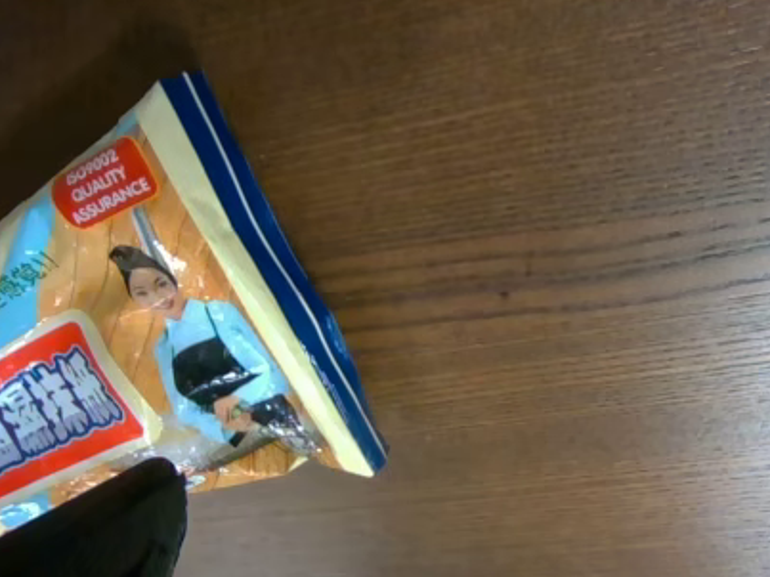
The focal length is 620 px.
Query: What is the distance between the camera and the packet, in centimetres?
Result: 18.8 centimeters
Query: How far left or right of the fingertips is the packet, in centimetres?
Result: 11.4 centimeters to the left
